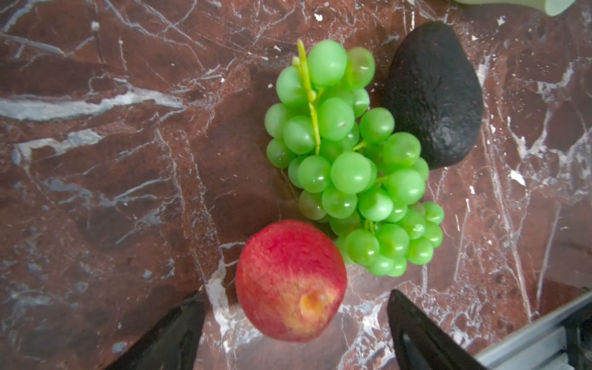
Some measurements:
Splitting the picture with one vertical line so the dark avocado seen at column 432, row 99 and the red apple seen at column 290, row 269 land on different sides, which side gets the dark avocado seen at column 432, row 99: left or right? right
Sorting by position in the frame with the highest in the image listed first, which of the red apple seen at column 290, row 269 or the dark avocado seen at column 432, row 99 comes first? the dark avocado
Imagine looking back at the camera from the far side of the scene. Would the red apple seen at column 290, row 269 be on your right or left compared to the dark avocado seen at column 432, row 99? right
